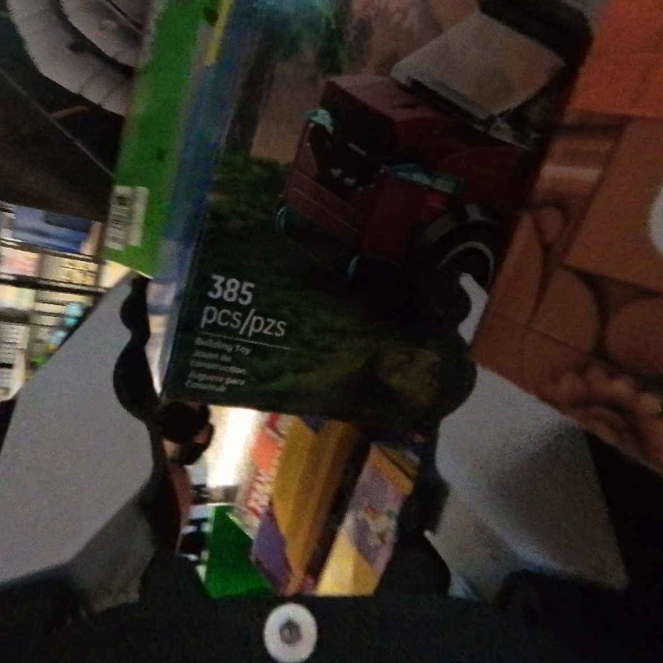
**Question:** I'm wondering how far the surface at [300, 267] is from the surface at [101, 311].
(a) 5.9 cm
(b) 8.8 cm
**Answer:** (a)

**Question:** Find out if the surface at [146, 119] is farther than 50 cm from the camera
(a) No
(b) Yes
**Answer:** (a)

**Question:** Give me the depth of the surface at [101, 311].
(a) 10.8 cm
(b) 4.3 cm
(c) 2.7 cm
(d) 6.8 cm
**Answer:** (a)

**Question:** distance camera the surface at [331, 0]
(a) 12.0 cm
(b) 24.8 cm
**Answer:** (a)

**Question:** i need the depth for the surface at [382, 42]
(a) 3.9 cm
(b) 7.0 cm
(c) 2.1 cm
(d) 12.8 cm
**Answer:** (d)

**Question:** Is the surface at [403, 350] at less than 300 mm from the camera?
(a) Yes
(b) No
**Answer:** (a)

